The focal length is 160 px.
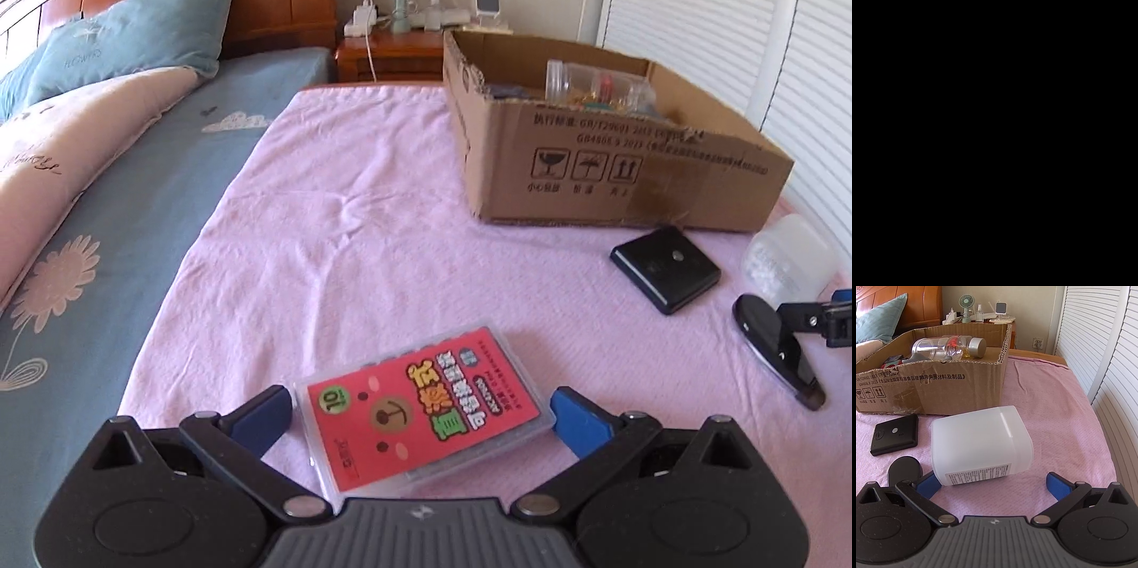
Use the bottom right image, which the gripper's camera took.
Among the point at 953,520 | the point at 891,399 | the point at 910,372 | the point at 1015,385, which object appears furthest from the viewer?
the point at 1015,385

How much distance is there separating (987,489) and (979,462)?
0.04m

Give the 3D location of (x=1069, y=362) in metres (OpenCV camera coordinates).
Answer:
(0.434, -0.392, 0.848)

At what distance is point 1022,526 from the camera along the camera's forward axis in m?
0.05

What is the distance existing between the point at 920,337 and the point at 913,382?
273mm

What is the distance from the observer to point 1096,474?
14.8cm

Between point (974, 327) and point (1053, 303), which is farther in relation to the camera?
point (1053, 303)

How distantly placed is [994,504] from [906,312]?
1.29m

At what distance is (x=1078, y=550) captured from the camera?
0.114ft

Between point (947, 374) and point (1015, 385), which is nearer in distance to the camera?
point (947, 374)

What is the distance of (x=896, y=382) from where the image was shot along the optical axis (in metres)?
0.16

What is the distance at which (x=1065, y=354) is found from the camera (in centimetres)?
90.6

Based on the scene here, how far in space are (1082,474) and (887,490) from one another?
0.17 m

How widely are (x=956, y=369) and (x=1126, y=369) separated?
0.45 metres

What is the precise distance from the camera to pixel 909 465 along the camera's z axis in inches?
5.59

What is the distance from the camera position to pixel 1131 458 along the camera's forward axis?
0.30 metres

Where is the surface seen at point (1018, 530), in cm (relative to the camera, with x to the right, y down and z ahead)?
(0.8, 3.7, 4.9)

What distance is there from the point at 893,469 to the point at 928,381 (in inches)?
4.01

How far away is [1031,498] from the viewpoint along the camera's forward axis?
0.447 feet

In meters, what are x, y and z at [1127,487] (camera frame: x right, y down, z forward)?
(0.332, 0.146, 0.289)

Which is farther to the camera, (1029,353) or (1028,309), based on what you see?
(1028,309)

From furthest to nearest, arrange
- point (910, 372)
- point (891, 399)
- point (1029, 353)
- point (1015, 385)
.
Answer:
point (1029, 353), point (1015, 385), point (891, 399), point (910, 372)

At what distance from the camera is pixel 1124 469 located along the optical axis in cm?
31.2
